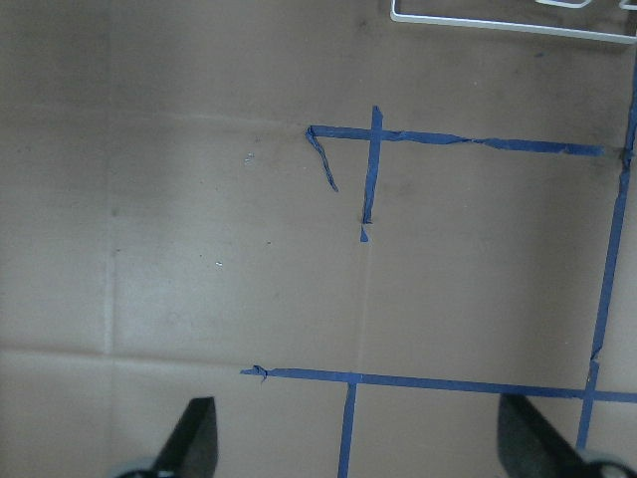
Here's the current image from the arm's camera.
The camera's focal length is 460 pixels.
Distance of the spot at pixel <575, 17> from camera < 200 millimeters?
Nope
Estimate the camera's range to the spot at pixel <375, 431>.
475 millimeters
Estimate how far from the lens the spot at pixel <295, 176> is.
442 millimeters
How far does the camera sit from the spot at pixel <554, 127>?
433 millimeters
